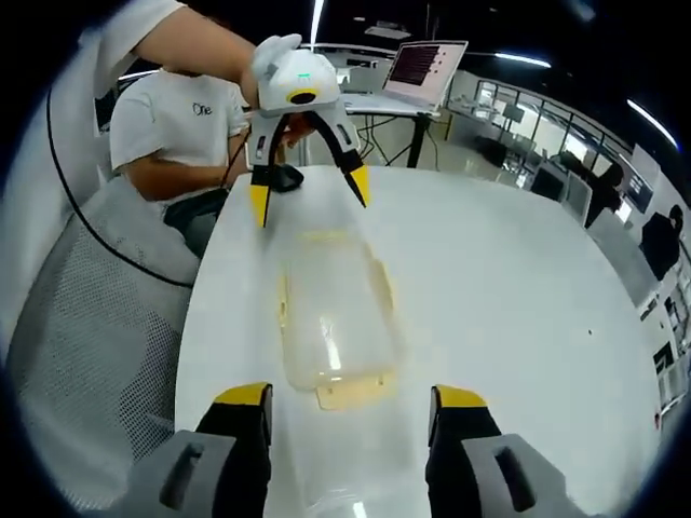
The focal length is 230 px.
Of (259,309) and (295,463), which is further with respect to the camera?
(259,309)

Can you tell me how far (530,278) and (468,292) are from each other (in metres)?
0.15

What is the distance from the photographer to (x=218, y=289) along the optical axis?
0.23 m

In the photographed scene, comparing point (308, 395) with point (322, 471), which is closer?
point (322, 471)

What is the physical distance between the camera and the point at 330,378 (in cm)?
18.1

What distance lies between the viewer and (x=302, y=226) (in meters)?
0.31

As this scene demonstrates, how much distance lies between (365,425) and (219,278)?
0.725ft

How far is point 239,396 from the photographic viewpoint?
0.278 feet

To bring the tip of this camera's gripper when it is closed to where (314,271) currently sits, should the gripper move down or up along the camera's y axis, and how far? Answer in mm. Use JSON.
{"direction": "up", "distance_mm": 61}

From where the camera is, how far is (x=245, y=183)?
0.40 m

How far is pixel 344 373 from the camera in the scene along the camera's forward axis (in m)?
0.18

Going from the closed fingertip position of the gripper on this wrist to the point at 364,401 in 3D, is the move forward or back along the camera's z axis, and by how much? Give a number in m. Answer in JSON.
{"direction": "forward", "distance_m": 0.042}

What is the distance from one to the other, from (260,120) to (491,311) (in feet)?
1.14

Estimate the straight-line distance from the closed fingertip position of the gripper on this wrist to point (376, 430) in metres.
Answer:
0.07

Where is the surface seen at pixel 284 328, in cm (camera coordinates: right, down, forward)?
(-6.0, 5.0, 20.9)

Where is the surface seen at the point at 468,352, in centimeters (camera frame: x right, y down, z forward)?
(12.5, 7.9, 20.2)

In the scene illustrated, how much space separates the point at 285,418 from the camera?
0.506 ft

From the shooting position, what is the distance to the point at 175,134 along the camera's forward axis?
0.40 m

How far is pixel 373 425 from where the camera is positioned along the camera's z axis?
0.16 metres

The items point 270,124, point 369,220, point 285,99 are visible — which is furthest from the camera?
point 369,220

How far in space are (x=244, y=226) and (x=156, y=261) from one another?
0.14m

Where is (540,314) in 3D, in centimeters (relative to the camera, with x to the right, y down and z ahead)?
(27.9, 5.5, 23.8)

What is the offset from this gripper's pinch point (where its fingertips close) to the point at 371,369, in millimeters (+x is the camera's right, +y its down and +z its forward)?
(11, 27, 61)

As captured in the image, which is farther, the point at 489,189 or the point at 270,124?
the point at 489,189

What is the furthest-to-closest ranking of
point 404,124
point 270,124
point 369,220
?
point 404,124, point 369,220, point 270,124

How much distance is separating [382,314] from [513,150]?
17.981ft
